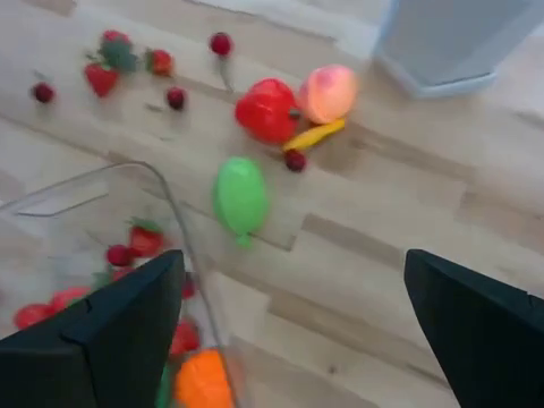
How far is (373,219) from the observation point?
1.149 feet

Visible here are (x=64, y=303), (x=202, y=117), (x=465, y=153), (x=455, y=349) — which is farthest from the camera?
(x=202, y=117)

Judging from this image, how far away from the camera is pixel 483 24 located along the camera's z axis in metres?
0.266

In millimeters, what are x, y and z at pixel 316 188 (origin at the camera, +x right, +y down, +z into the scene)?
(44, -15, 363)

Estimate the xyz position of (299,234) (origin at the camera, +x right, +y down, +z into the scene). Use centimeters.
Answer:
(2.6, 2.8, 35.3)

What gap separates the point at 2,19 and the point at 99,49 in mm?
169

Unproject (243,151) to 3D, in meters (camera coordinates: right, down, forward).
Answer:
(-0.030, -0.054, 0.380)

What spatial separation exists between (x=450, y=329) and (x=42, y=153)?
43.8 centimetres

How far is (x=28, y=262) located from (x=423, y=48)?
427mm

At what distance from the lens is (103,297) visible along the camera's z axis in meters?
0.074

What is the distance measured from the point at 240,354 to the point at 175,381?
59 millimetres

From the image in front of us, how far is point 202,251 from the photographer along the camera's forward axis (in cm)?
35.7

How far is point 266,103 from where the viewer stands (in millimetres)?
336

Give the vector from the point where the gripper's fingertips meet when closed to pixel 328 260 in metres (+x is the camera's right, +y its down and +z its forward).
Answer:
(0.042, 0.035, 0.235)

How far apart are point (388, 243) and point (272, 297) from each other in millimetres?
118

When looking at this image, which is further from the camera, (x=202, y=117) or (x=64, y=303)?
(x=202, y=117)

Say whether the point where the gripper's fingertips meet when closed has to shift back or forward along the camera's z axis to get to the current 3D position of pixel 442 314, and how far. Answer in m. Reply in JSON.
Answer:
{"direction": "back", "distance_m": 0.020}

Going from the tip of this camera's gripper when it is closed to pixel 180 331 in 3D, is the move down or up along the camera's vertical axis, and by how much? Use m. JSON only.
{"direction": "down", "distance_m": 0.092}

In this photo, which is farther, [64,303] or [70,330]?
[64,303]

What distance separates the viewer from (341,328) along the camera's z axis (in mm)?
328

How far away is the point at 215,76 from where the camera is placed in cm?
40.5

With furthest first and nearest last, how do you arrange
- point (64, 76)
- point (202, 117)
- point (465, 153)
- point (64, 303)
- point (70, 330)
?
point (64, 76) > point (202, 117) > point (465, 153) > point (64, 303) > point (70, 330)

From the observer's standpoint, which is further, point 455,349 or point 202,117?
point 202,117

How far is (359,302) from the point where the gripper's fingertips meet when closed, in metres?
0.244

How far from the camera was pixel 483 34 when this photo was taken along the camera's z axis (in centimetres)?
27.5

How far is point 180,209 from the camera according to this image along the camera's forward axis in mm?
370

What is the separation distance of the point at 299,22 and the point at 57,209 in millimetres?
332
